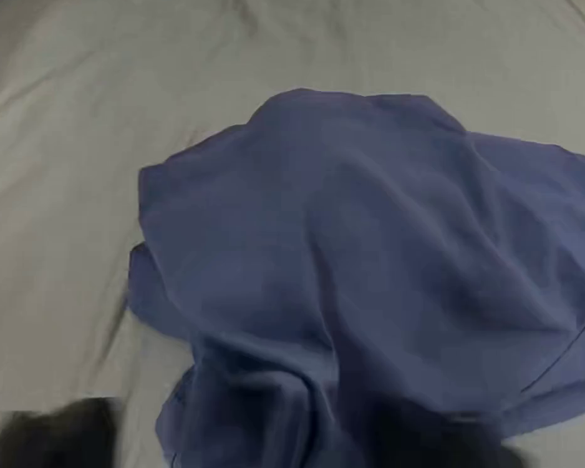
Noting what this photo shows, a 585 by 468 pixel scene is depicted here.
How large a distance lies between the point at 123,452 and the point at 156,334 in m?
0.056

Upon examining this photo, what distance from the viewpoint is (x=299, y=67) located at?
25.2 centimetres

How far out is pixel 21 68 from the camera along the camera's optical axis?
253mm

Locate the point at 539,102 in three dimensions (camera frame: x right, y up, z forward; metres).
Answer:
(0.234, 0.123, 0.270)

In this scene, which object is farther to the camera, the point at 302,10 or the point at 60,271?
the point at 302,10

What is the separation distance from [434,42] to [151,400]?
14.13 inches

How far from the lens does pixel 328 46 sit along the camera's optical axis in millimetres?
270

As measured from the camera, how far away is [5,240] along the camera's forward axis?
165 mm

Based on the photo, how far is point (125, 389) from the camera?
13.4 centimetres

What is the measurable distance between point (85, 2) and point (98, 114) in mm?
248

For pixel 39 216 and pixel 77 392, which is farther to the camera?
pixel 39 216

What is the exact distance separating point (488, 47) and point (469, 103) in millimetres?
122

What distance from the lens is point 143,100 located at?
226 mm

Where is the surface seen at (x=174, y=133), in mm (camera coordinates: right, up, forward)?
(-73, 65, 211)

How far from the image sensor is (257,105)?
22.8cm

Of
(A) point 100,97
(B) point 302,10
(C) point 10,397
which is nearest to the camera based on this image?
(C) point 10,397

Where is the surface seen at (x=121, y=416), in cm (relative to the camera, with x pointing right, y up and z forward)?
(-7.2, -8.0, 12.8)

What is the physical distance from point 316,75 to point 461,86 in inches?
4.83

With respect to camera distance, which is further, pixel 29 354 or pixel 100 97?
pixel 100 97

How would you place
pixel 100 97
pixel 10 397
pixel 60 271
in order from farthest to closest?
pixel 100 97
pixel 60 271
pixel 10 397

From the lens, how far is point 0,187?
0.604 feet

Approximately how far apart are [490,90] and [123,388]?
0.339 meters

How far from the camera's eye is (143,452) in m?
0.121
